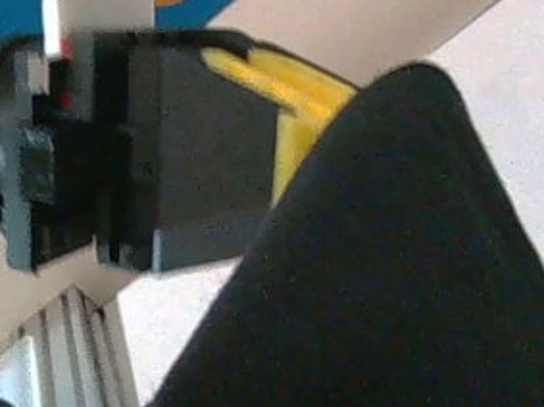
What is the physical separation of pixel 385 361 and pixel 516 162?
467 mm

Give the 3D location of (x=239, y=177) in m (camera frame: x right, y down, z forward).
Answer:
(-0.008, -0.006, 0.183)

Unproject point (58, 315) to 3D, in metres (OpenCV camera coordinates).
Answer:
(-0.216, 0.115, 0.747)

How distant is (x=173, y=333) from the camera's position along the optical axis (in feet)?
2.04

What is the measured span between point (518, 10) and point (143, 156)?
548 millimetres

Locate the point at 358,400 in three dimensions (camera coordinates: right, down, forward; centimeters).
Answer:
(1.1, 2.6, 10.3)

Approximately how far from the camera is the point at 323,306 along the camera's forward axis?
0.324 feet

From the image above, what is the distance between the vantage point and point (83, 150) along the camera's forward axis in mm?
194

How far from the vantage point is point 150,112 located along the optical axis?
19.0 centimetres

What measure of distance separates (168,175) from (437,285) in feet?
0.30

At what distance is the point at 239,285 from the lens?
0.303 ft

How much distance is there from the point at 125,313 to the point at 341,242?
606 millimetres

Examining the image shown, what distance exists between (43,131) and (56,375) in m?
0.54

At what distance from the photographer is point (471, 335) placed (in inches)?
4.63

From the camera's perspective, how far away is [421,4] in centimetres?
76.8

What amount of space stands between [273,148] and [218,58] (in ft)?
0.14

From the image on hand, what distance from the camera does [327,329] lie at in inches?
3.90

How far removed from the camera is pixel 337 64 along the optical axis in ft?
2.51
